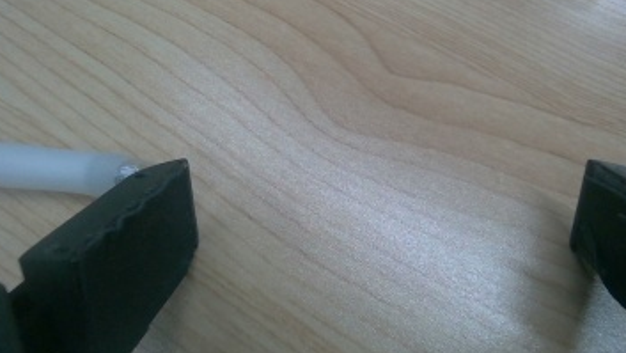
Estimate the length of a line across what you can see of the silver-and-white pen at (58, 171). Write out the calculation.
Actual size ≈ 1.1 cm
Edge pixels: (57, 191), (61, 149)
Size in pixels = √((61 − 57)² + (191 − 149)²) = 42 px
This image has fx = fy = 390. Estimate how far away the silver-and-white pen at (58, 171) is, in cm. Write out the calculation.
Depth = focal length × actual size ÷ size in pixels = 390 × 1.1 ÷ 42 = 10.2 cm
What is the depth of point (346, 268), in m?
0.09
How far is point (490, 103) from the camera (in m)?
0.12
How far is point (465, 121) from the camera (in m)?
0.11
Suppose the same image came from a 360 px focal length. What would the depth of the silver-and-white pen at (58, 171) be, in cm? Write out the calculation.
Depth = focal length × actual size ÷ size in pixels = 360 × 1.1 ÷ 42 = 9.4 cm
